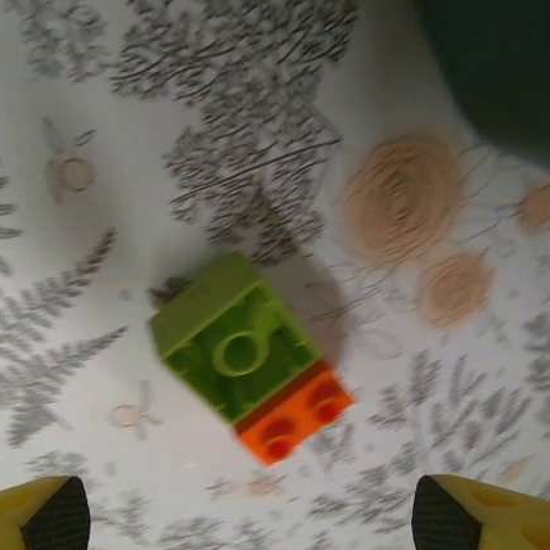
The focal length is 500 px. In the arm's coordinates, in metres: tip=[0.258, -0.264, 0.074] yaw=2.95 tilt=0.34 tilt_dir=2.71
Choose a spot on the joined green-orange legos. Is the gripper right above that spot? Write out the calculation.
Joined green-orange legos: pixel (238, 351)
Going straight down, the gripper lands at: (194, 376)
Error right in the picture ≈ 0.014 m
Error up in the picture ≈ 0.001 m
Picture right, in the arm's axes = (cos(yaw), sin(yaw)) = (cos(2.95), sin(2.95)) = (-0.982, 0.190)
Picture up, in the arm's axes = (-sin(yaw), cos(yaw)) = (-0.190, -0.982)
Move = error right × picture right + error up × picture up = 0.014 × (-0.982, 0.190) + 0.001 × (-0.190, -0.982) = (-0.014, 0.002) m
New position = tip + move = (0.258, -0.264) + (-0.014, 0.002) = (0.244, -0.262) m
Distance to move = √((-0.014)² + 0.002²) = 0.014 m
Lined up (within 0.02 m)? 0.014 < 0.02, so yes
